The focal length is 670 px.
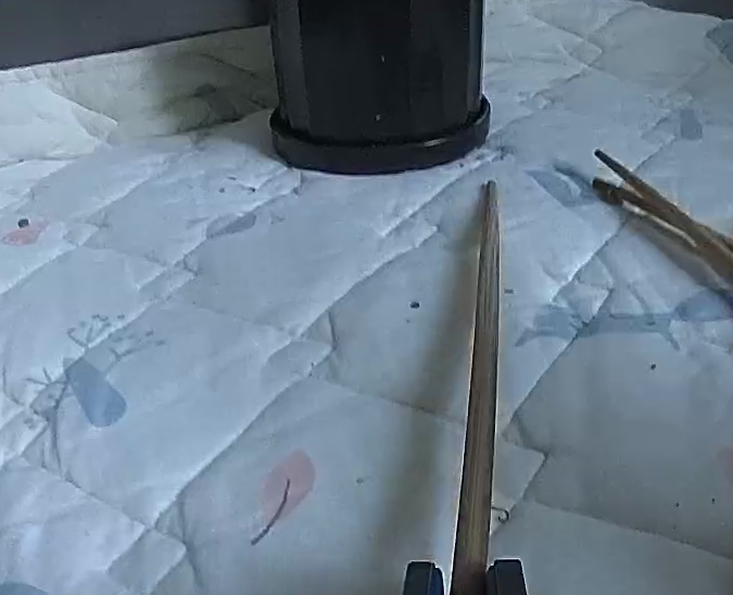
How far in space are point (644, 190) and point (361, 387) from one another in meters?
0.162

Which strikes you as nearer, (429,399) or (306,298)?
(429,399)

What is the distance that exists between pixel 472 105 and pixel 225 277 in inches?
6.10

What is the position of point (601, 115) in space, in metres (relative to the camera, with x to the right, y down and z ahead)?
(0.129, -0.107, 0.356)

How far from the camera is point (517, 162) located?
31.1 centimetres

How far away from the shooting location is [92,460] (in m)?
0.182

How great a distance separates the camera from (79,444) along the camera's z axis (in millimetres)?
188

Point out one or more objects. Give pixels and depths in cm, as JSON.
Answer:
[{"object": "single chopstick", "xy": [482, 391], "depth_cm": 17.7}, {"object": "black holder", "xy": [377, 43], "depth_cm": 28.2}]

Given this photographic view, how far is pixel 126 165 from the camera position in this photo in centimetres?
35.1

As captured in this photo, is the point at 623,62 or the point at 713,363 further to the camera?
the point at 623,62

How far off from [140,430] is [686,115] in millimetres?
338

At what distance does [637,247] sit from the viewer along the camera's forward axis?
24.6 centimetres

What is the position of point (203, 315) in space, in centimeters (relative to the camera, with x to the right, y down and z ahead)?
(-5.8, 0.5, 23.2)

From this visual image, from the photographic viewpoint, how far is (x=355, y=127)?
1.004 feet

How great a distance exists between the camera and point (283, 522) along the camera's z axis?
159 mm

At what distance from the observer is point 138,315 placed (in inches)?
9.33

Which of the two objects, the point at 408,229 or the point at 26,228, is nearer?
the point at 408,229

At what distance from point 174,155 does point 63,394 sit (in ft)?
0.590
